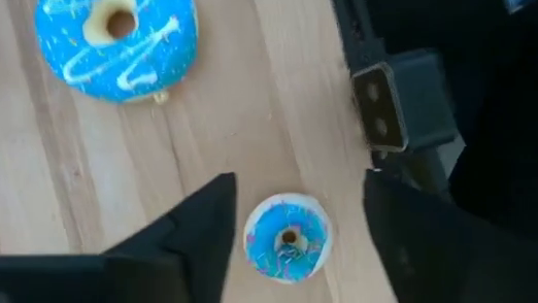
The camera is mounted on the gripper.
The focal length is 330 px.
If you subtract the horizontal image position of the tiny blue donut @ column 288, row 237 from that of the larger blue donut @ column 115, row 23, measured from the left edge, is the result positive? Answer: no
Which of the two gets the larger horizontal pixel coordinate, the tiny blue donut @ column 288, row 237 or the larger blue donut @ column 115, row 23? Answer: the tiny blue donut
